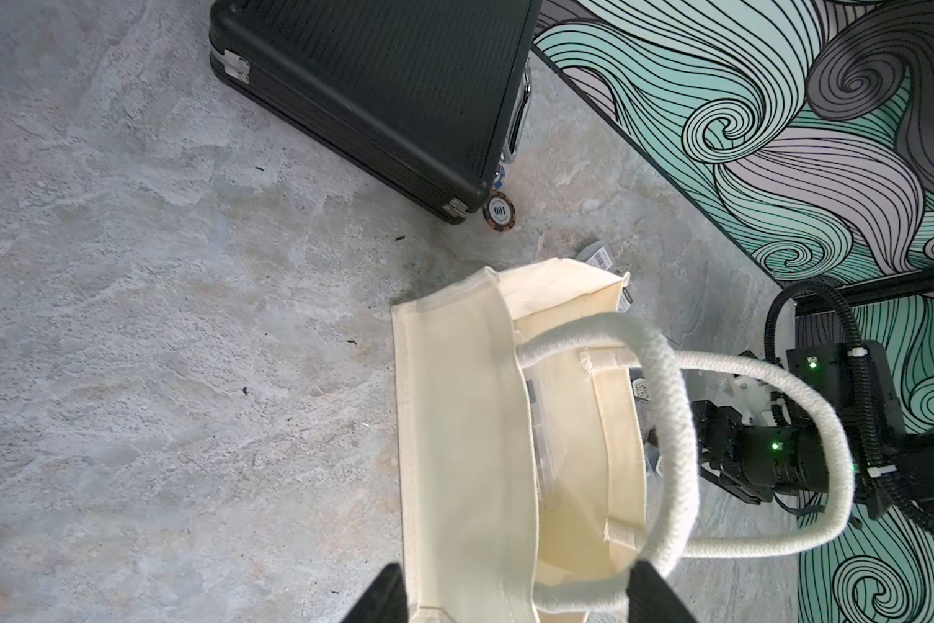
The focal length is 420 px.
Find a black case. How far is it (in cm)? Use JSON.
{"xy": [382, 49], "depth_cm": 32.1}
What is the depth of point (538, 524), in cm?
22.0
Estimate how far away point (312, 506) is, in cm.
29.4
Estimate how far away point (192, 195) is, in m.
0.279
